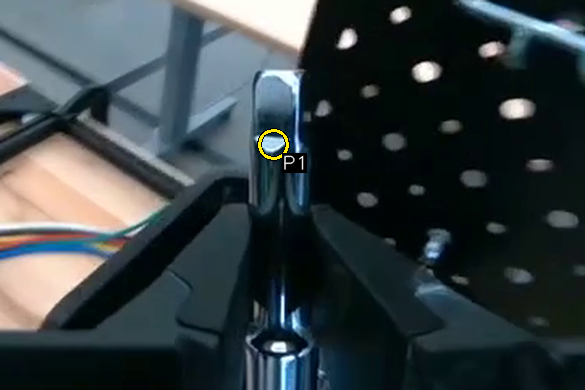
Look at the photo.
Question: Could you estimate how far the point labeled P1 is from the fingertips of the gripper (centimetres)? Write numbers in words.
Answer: two centimetres

